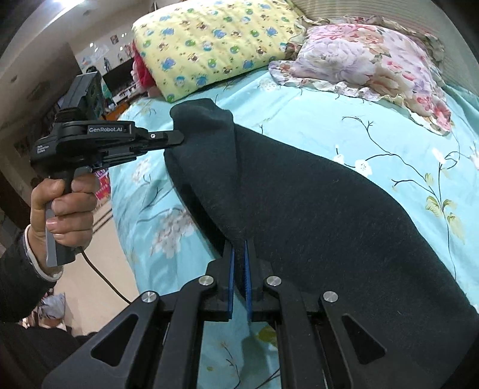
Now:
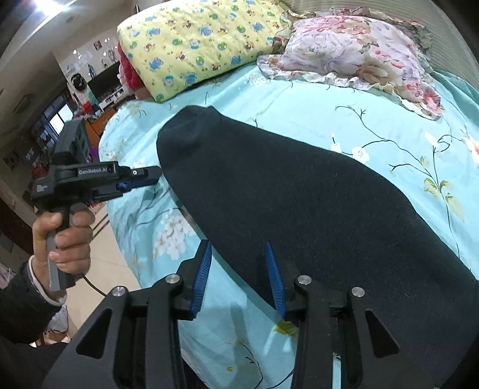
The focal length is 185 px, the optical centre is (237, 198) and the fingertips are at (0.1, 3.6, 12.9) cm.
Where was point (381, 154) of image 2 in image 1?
[384, 168]
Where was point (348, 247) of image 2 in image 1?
[344, 256]
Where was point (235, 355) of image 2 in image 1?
[216, 356]
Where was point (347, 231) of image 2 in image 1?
[344, 240]
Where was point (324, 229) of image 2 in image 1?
[320, 235]
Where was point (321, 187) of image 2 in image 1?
[320, 192]
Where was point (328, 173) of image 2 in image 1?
[328, 179]
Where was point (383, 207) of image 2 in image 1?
[381, 218]
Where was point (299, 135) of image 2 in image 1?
[304, 145]
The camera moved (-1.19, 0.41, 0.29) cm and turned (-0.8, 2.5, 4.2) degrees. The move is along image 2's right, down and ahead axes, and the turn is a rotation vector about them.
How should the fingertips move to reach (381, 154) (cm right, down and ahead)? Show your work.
Match in image 1: (384, 168)
Lens distortion: too large to triangulate
Estimated depth ≈ 18.5 cm
Right of the camera ≈ 19.0 cm
Down from the camera ≈ -5.8 cm
Offset = (right, down, depth) − fingertips = (19.0, -5.8, 18.5) − (0.1, 3.6, 12.9) = (18.9, -9.4, 5.6) cm
Is that point where the fingertips would close? no
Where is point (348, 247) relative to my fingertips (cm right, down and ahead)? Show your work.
Match in image 1: (344, 256)
Lens distortion: too large to triangulate
Estimated depth ≈ 13.2 cm
Right of the camera ≈ 9.3 cm
Down from the camera ≈ 4.1 cm
Offset = (right, down, depth) − fingertips = (9.3, 4.1, 13.2) − (0.1, 3.6, 12.9) = (9.2, 0.5, 0.3) cm
Is that point where the fingertips would close? no
